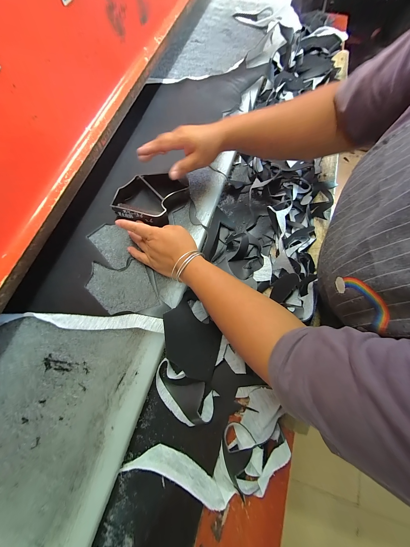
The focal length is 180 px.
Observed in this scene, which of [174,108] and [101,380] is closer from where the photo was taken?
[101,380]

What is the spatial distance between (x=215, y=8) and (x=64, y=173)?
85.8cm

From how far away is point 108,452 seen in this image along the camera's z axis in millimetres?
265

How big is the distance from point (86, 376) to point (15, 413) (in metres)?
0.105

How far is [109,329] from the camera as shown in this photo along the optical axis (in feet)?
1.024

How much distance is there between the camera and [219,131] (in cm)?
31.2

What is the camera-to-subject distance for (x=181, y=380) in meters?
0.316

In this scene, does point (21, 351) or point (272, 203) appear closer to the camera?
point (21, 351)

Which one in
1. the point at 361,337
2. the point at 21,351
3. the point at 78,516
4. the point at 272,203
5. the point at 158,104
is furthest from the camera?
the point at 158,104

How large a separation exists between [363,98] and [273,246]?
235 millimetres

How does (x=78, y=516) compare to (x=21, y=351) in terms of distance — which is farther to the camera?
(x=21, y=351)

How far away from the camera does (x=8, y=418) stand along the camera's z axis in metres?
0.273

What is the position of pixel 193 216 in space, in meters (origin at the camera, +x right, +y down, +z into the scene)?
(-0.023, -0.120, 0.388)

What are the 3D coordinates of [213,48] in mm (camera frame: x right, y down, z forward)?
(26, -701, 573)

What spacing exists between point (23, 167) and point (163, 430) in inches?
18.09

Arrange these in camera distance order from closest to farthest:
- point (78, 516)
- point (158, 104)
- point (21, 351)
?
point (78, 516) → point (21, 351) → point (158, 104)

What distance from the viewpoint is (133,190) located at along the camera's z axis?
0.392 metres

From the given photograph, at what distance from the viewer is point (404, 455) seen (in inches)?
3.95

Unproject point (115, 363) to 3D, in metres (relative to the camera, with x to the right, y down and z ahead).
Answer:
(-0.146, 0.146, 0.299)

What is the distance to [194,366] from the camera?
316 millimetres

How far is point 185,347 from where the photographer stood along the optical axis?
31.8 cm

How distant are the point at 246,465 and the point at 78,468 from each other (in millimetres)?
230

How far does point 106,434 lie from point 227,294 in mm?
272
